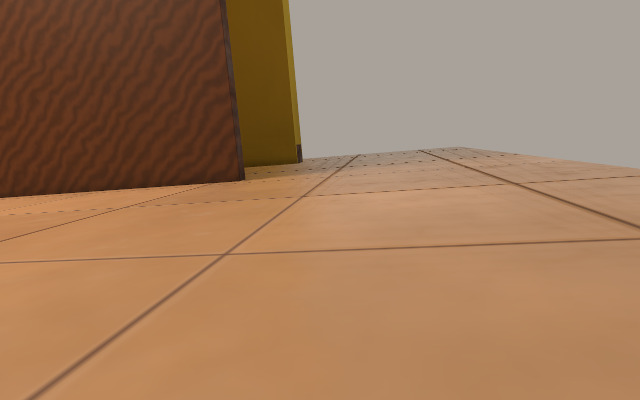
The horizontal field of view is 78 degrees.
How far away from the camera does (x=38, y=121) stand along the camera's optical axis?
1.035m

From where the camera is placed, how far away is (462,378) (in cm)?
12.6

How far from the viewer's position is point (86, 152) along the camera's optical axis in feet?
3.369

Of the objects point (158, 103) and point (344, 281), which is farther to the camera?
point (158, 103)

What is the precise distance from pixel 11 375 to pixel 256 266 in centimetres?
13.8

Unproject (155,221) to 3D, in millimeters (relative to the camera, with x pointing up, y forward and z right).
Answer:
(-26, 481, -201)

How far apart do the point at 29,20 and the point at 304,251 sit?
1.123 meters

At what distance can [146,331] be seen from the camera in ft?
0.589

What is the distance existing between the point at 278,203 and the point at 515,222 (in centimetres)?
31.1

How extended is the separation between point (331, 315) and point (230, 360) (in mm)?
51

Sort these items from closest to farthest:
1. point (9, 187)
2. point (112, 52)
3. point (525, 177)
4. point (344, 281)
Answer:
1. point (344, 281)
2. point (525, 177)
3. point (112, 52)
4. point (9, 187)

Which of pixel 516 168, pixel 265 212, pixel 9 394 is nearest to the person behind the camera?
pixel 9 394

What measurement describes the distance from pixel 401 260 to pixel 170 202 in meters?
0.511

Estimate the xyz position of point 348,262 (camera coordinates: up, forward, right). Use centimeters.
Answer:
(-4.1, 25.6, 1.9)

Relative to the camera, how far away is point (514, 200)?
42.1 cm

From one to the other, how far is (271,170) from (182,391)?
3.919 feet

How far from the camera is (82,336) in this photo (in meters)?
0.180

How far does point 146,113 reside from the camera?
0.984m

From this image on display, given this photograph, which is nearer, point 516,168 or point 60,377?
point 60,377

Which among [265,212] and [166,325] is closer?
[166,325]

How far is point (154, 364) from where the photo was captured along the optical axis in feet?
0.494

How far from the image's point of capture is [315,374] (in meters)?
0.135

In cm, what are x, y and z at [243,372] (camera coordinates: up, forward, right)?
(-6.2, 14.0, -2.7)
